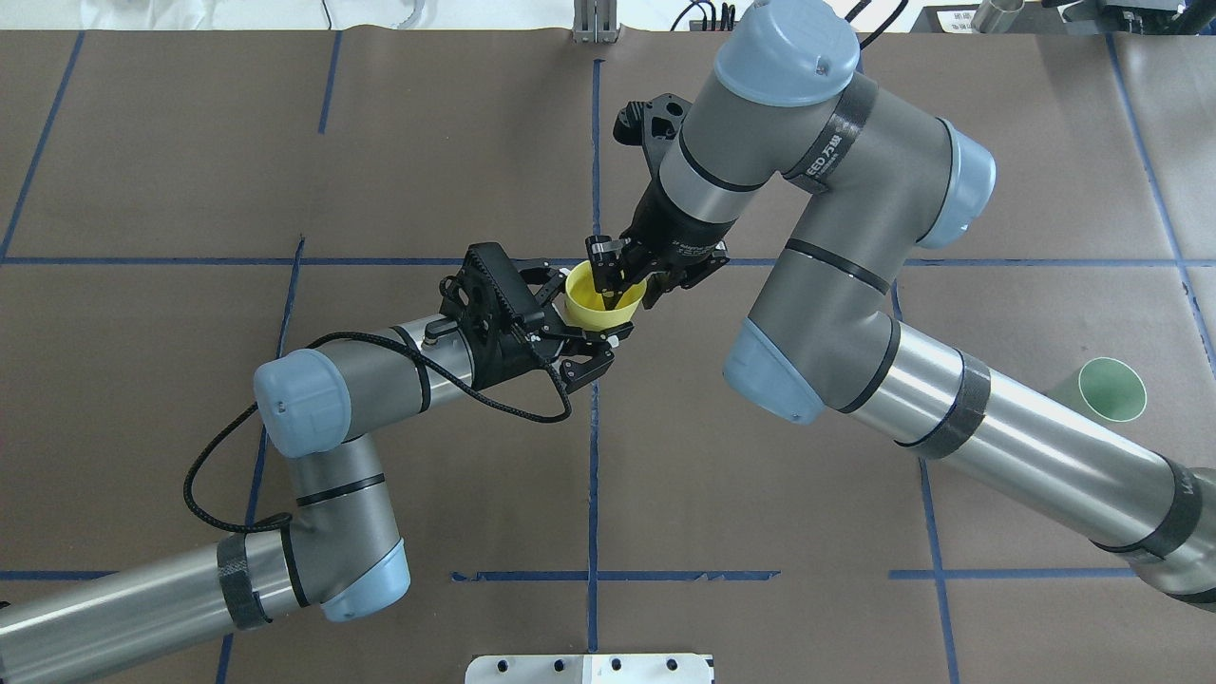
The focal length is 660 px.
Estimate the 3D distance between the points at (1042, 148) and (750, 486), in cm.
67.7
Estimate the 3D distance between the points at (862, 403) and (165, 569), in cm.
54.2
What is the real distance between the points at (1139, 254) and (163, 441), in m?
1.284
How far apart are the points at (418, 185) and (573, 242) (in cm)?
23.8
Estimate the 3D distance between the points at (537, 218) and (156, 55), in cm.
66.0
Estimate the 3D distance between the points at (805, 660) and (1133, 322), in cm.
62.0
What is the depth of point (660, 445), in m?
0.808
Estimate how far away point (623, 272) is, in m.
0.610
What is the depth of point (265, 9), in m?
1.196
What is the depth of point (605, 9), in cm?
97.4
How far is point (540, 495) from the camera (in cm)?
78.8
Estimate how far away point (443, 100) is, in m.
0.988
